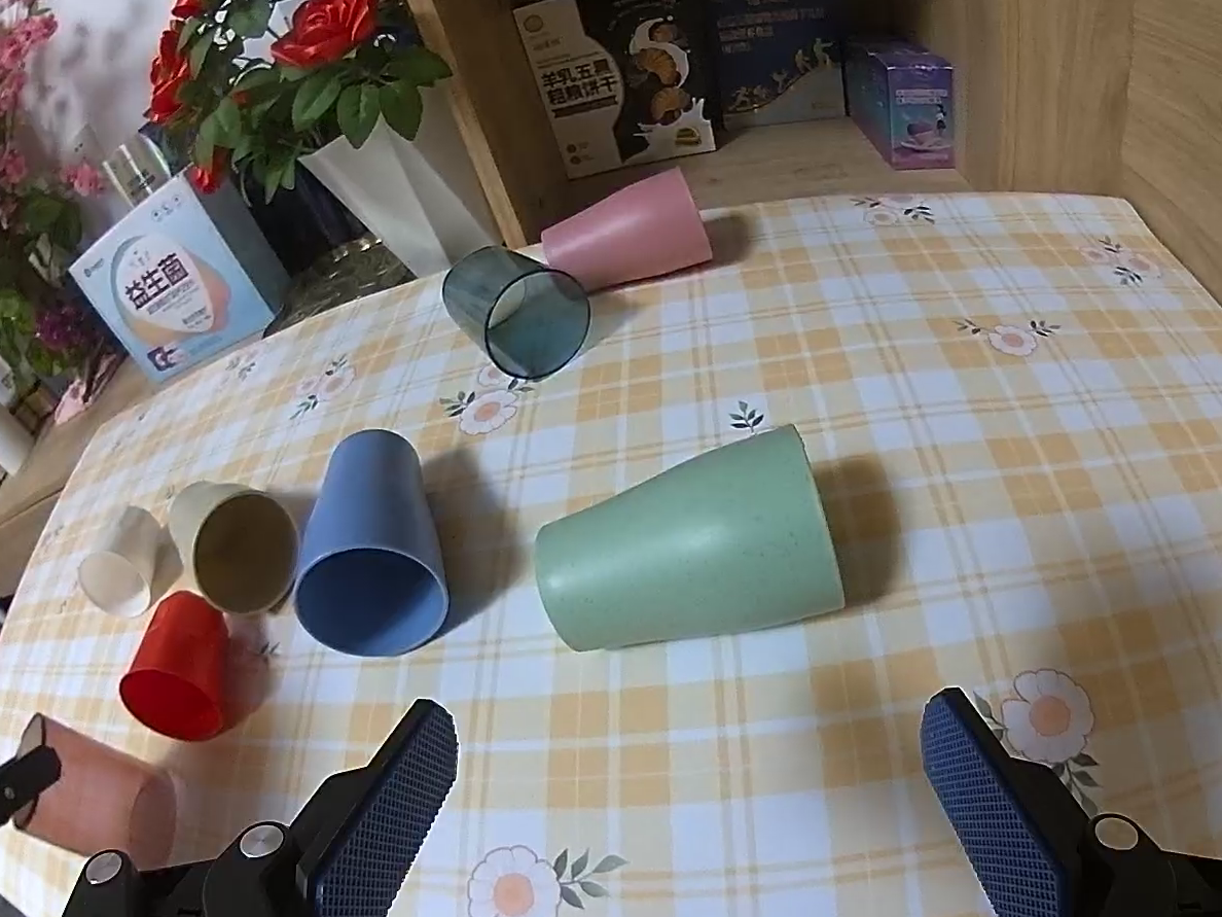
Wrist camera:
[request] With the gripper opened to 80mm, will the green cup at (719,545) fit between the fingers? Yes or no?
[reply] yes
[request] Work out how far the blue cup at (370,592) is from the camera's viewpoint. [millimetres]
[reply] About 291mm from the camera.
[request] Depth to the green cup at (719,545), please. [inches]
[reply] Depth: 8.4in.
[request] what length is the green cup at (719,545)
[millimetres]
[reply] I make the green cup at (719,545) about 105mm.
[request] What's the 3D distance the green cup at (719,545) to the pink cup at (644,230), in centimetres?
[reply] Best guess: 26.8cm.
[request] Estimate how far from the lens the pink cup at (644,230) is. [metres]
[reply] Around 0.381m.
